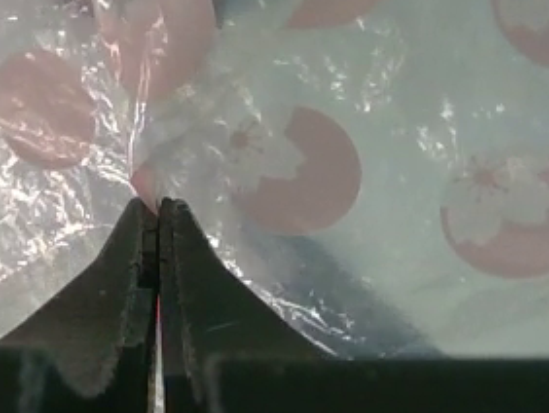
Question: Next: the point at [170, 223] or the point at [228, 131], which is closer to the camera?
Answer: The point at [170, 223] is closest.

Question: Find the depth of the point at [232, 152].
Answer: Depth: 16.8 centimeters.

Question: I want to know how far the point at [228, 131] is from the point at [189, 234].
Answer: Looks like 5.5 centimeters.

Question: In this picture, how far from the camera is the point at [189, 234]?
Answer: The depth is 11.7 centimeters.

Question: Say which is more distant from the camera: the point at [125, 246] or the point at [380, 221].
Answer: The point at [380, 221].

Question: need distance the point at [125, 246] to the point at [232, 152]
Answer: I'd say 6.1 centimeters.

